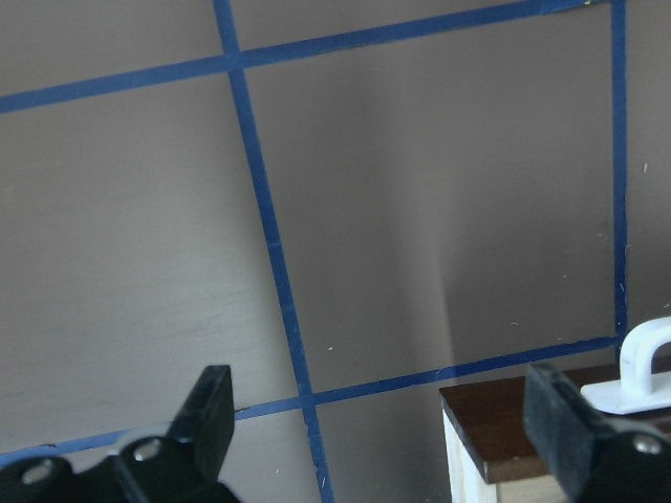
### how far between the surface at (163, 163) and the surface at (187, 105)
4.0 cm

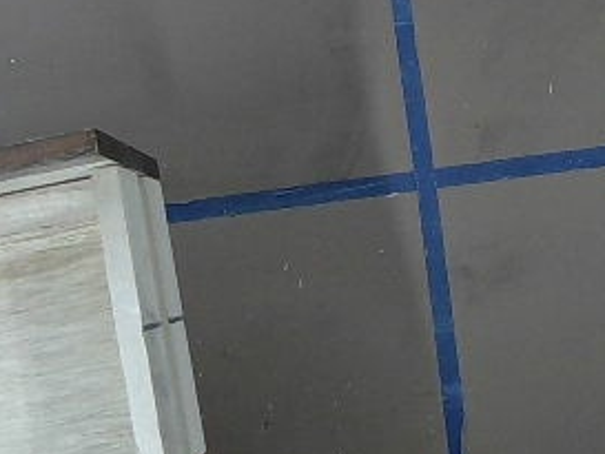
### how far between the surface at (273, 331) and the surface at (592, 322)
15.4 cm

